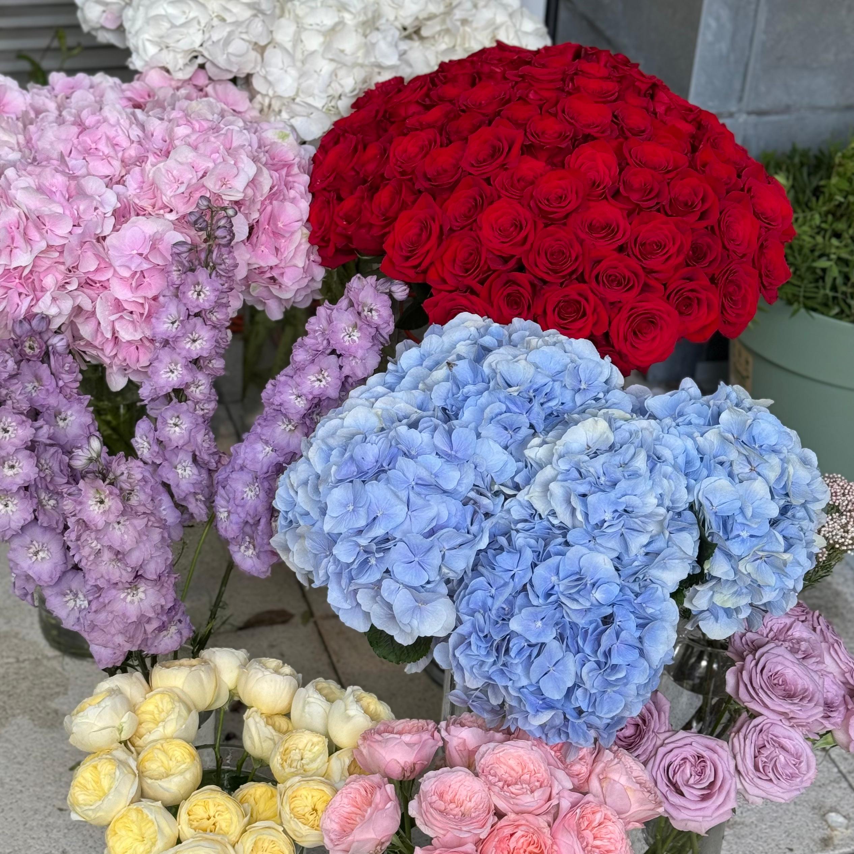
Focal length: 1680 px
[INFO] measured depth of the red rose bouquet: 1.4 m
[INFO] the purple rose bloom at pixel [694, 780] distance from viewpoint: 1.3 m
